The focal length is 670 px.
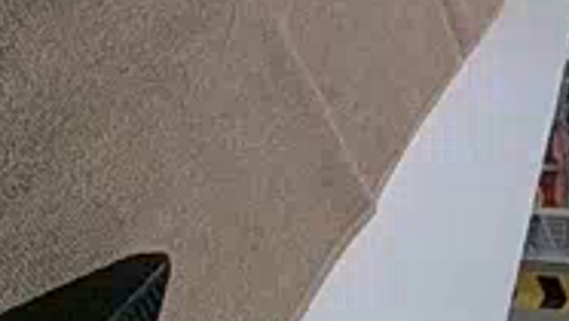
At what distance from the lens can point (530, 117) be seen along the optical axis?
2.247 feet

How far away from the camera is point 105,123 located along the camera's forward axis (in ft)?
0.94

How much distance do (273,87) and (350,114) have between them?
0.07 m

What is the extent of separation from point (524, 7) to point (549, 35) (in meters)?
0.08

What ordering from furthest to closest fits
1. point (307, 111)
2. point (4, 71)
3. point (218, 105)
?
point (307, 111) → point (218, 105) → point (4, 71)

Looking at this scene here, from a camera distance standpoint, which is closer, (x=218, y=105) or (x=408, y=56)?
(x=218, y=105)

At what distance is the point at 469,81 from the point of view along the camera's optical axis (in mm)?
573

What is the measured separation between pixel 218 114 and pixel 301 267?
0.10 meters

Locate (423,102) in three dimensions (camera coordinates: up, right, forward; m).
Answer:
(0.043, 0.105, 0.494)

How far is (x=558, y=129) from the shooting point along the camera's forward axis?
1805 mm

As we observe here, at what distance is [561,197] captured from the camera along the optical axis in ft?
5.86

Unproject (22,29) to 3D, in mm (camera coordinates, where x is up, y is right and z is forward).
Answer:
(48, -91, 259)

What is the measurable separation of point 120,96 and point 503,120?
0.44m

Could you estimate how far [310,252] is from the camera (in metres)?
0.38

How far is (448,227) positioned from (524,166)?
188 millimetres

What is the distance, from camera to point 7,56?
0.837 ft

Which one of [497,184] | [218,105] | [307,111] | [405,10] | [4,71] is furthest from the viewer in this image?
[497,184]

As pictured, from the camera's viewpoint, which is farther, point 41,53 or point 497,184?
point 497,184

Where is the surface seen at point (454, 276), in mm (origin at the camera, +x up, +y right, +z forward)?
(-95, 138, 535)

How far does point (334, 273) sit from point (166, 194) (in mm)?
140

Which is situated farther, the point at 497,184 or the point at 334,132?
the point at 497,184

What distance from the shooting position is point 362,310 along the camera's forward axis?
431 millimetres

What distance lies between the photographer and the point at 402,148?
0.47 meters
